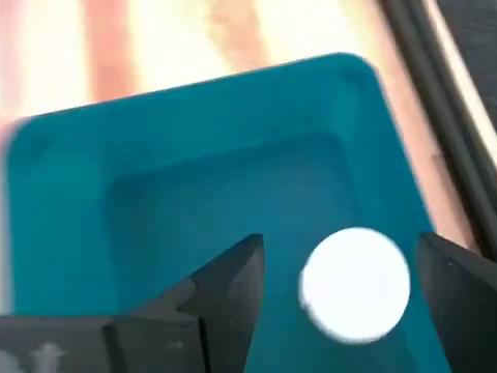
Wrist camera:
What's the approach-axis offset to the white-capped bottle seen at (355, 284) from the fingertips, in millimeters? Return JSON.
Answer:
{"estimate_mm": 23}
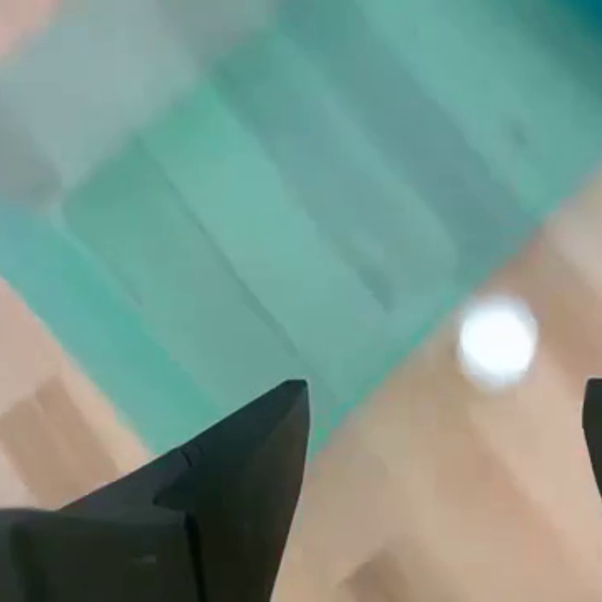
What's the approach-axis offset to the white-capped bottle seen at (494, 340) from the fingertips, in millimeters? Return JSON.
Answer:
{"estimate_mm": 139}
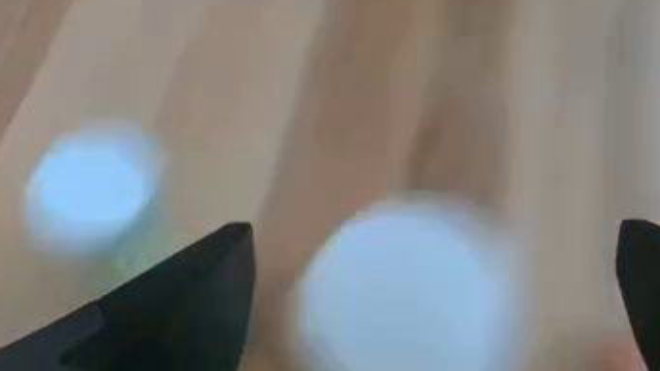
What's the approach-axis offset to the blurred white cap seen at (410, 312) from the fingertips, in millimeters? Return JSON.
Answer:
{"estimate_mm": 8}
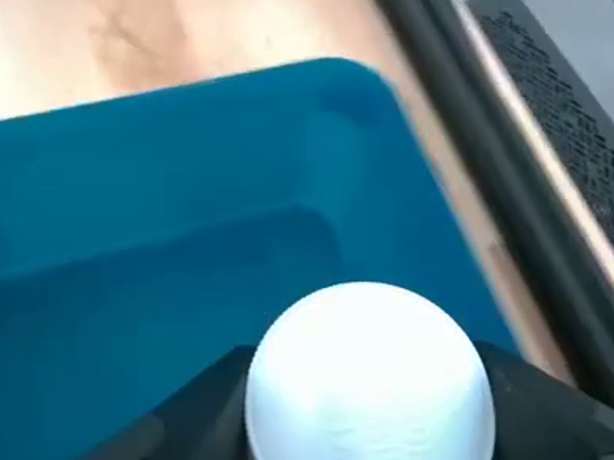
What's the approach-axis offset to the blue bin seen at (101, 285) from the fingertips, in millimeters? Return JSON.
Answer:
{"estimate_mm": 77}
